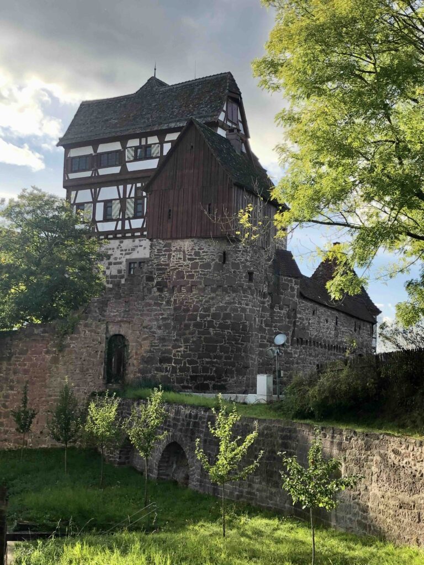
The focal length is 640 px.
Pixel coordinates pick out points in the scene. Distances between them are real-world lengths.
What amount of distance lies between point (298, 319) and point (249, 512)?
13056mm

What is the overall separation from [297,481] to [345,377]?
400cm

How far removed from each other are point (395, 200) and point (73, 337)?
14.6 meters

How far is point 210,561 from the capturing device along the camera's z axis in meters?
10.2

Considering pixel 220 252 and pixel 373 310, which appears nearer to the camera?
pixel 220 252

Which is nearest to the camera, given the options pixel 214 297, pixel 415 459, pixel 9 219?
pixel 415 459

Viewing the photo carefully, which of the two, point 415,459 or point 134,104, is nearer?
point 415,459

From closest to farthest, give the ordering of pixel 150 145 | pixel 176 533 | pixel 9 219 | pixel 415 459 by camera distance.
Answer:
pixel 415 459
pixel 176 533
pixel 9 219
pixel 150 145

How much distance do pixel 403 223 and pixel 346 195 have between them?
142 cm

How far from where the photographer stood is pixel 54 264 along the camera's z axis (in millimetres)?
25406

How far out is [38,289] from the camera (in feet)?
81.4

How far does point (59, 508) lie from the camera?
14844 millimetres

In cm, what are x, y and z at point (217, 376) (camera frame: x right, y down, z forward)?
(18, 319, 2181)

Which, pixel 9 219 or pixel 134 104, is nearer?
pixel 9 219

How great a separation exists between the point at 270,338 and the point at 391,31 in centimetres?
1354

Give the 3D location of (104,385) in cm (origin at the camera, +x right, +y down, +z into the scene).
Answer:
(-385, 367, 2298)

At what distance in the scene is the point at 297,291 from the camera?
2569 cm

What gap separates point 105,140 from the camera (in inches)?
1294

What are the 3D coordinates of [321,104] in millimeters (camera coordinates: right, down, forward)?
(2301, -3770, 13594)

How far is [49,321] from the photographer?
25.0 m

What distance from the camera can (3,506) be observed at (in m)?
7.10

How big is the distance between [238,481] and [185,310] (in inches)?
344

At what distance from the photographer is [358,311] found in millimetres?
33125
